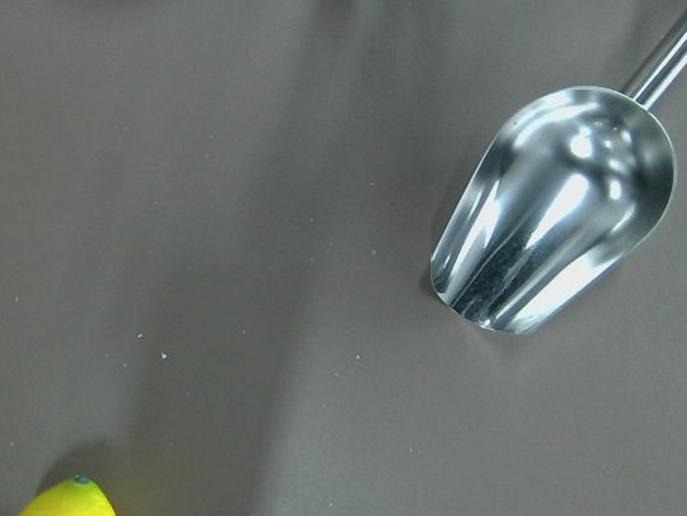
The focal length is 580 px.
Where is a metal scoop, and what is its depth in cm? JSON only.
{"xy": [571, 186], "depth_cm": 32.9}
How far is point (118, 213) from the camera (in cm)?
37.0
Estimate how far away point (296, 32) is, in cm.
37.7
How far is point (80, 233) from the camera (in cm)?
37.0
